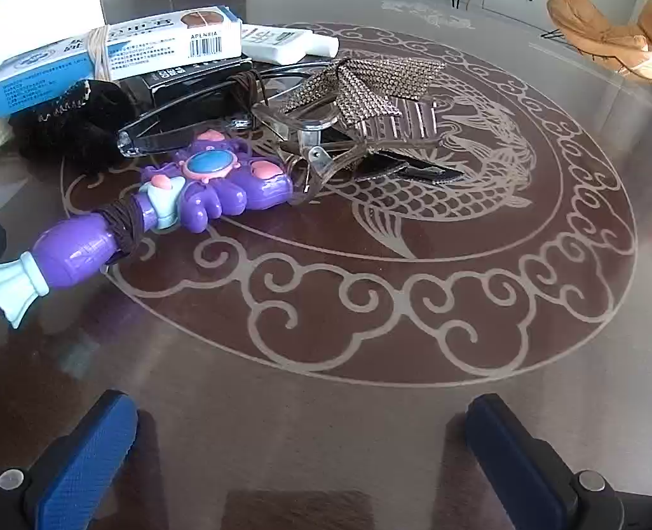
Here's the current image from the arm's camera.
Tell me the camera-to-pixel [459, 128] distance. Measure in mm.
208 mm.
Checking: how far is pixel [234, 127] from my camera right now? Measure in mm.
186 mm.
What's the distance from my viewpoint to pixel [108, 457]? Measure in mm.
80 mm.
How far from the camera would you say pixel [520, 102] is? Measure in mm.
244 mm.
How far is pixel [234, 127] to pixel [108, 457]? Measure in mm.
160 mm.
